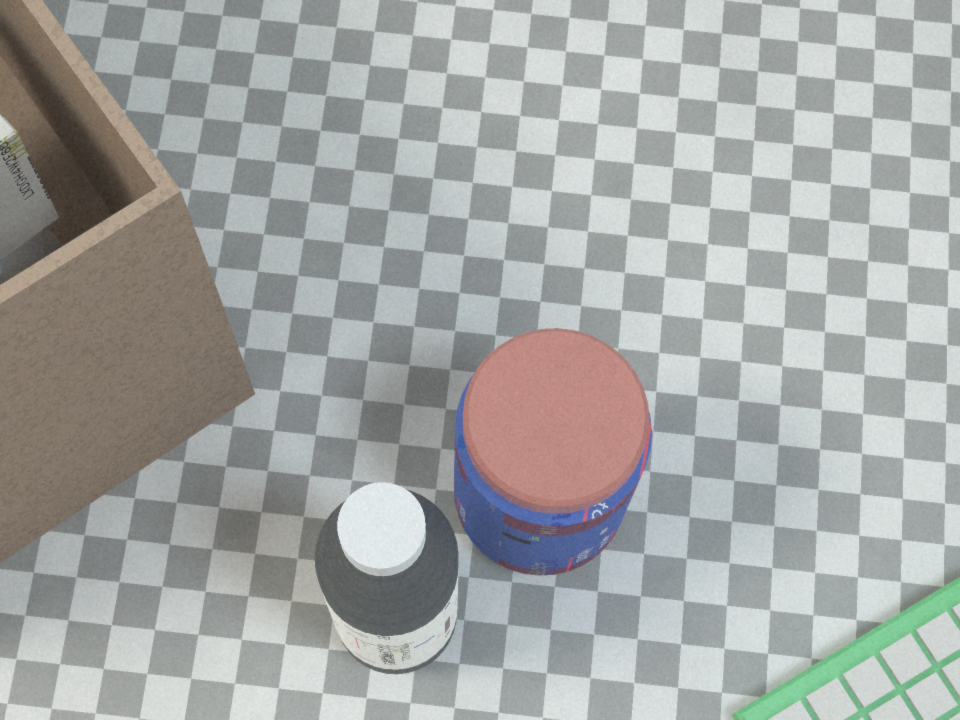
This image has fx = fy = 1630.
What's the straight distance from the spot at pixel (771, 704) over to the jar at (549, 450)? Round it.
about 0.17 m
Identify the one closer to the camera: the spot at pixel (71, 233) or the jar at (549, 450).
the jar at (549, 450)
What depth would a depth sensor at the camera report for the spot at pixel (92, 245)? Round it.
about 0.53 m
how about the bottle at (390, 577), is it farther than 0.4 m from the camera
yes
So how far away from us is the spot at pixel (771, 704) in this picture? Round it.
about 0.69 m
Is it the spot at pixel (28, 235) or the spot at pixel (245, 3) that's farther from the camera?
the spot at pixel (245, 3)
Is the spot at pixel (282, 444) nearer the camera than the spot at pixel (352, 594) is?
no
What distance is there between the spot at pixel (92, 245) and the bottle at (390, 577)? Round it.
about 0.15 m
